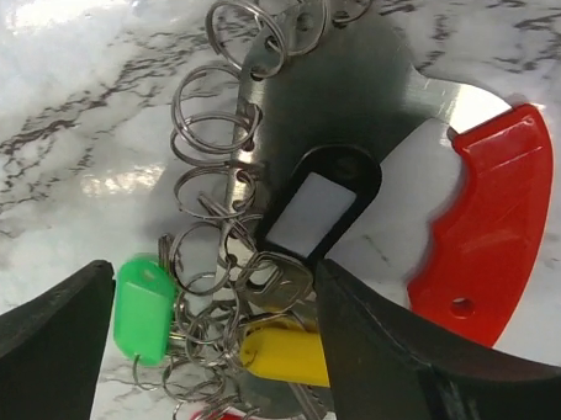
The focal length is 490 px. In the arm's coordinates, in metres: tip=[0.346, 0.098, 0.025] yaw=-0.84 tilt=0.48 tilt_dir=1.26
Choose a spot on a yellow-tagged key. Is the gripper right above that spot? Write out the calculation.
Yellow-tagged key: pixel (275, 354)
Spot straight below the gripper: (221, 250)
Error right in the picture ~ 0.020 m
Error up in the picture ~ -0.035 m
Picture right, in the arm's axes = (cos(yaw), sin(yaw)) = (cos(-0.84), sin(-0.84)) = (0.667, -0.745)
Picture up, in the arm's axes = (-sin(yaw), cos(yaw)) = (0.745, 0.667)
Move = error right * picture right + error up * picture up = 0.020 * (0.667, -0.745) + (-0.035) * (0.745, 0.667) = (-0.013, -0.038) m
Goal = tip + move = (0.346, 0.098) + (-0.013, -0.038) = (0.333, 0.060) m
Distance to move = sqrt((-0.013)**2 + (-0.038)**2) = 0.040 m
Lined up (within 0.02 m)? 0.040 >= 0.02, so no
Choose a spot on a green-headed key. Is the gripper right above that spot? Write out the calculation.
Green-headed key: pixel (144, 286)
Spot straight below the gripper: (221, 250)
Error right in the picture ~ -0.026 m
Error up in the picture ~ -0.014 m
Picture right, in the arm's axes = (cos(yaw), sin(yaw)) = (cos(-0.84), sin(-0.84)) = (0.667, -0.745)
Picture up, in the arm's axes = (-sin(yaw), cos(yaw)) = (0.745, 0.667)
Move = error right * picture right + error up * picture up = -0.026 * (0.667, -0.745) + (-0.014) * (0.745, 0.667) = (-0.028, 0.010) m
Goal = tip + move = (0.346, 0.098) + (-0.028, 0.010) = (0.318, 0.108) m
Distance to move = sqrt((-0.028)**2 + 0.010**2) = 0.030 m
Lined up (within 0.02 m)? 0.030 >= 0.02, so no
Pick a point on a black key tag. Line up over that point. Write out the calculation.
Black key tag: pixel (335, 179)
Spot straight below the gripper: (221, 250)
Error right in the picture ~ 0.034 m
Error up in the picture ~ 0.031 m
Picture right, in the arm's axes = (cos(yaw), sin(yaw)) = (cos(-0.84), sin(-0.84)) = (0.667, -0.745)
Picture up, in the arm's axes = (-sin(yaw), cos(yaw)) = (0.745, 0.667)
Move = error right * picture right + error up * picture up = 0.034 * (0.667, -0.745) + 0.031 * (0.745, 0.667) = (0.046, -0.005) m
Goal = tip + move = (0.346, 0.098) + (0.046, -0.005) = (0.392, 0.093) m
Distance to move = sqrt(0.046**2 + (-0.005)**2) = 0.046 m
Lined up before the move (within 0.02 m)? 0.046 >= 0.02, so no
